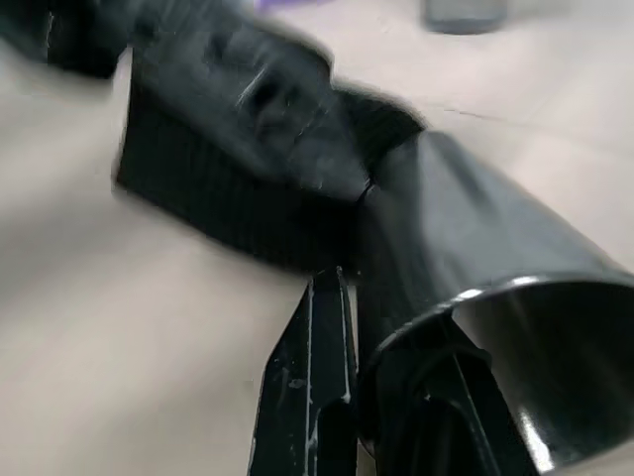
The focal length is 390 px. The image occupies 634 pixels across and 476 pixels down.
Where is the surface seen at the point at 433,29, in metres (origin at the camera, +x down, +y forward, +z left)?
(-0.176, 0.325, -0.102)

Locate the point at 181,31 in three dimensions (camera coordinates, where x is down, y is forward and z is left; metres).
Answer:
(-0.047, 0.087, 0.029)

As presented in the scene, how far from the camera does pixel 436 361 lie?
0.061 m

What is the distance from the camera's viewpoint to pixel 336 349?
0.064 metres

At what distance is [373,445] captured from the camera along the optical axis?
0.203ft

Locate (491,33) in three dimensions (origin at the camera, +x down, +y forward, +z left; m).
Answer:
(-0.163, 0.306, -0.144)

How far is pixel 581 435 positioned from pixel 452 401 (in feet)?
0.142

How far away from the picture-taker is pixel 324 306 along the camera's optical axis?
0.237ft

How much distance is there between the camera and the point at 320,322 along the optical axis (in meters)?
0.069

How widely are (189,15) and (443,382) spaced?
0.296 ft

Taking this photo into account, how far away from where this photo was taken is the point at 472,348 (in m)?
0.063

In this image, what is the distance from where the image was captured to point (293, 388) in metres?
0.059

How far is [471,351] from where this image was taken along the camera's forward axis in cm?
6.2

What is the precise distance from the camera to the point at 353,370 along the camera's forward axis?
0.061m
